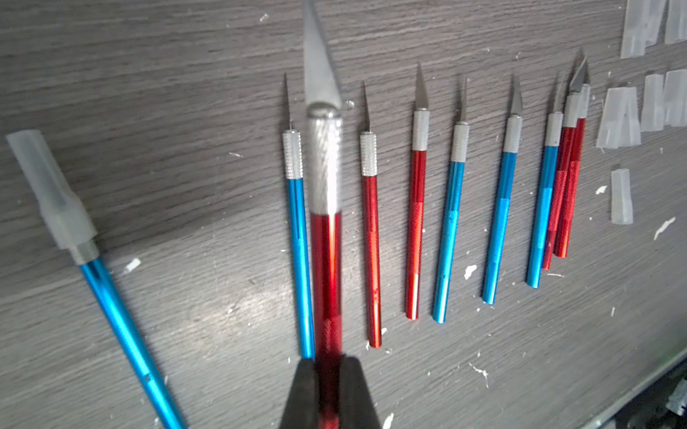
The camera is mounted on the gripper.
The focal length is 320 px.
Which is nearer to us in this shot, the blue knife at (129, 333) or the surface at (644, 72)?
blue knife at (129, 333)
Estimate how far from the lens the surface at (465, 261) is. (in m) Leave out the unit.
0.212
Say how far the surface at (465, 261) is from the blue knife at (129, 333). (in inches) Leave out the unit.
7.3
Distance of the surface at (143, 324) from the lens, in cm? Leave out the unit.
13.5
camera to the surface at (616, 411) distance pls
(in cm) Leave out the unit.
33.8
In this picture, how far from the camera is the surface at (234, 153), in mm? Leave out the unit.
136
